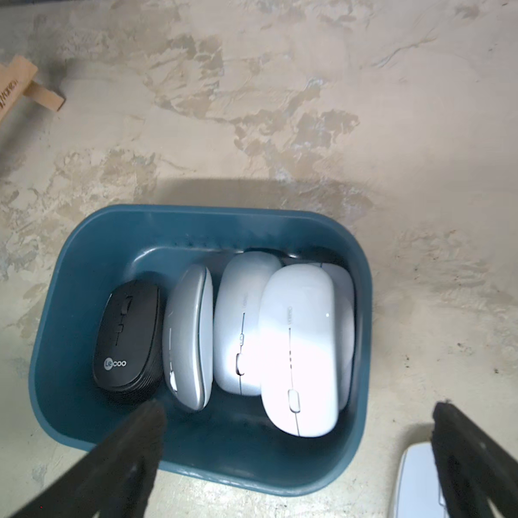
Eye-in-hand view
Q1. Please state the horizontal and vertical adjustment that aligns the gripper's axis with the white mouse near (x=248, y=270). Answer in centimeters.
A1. Left 4.3 centimeters / down 3.3 centimeters.

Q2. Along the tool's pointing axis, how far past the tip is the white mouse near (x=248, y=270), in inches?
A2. Approx. 6.0 inches.

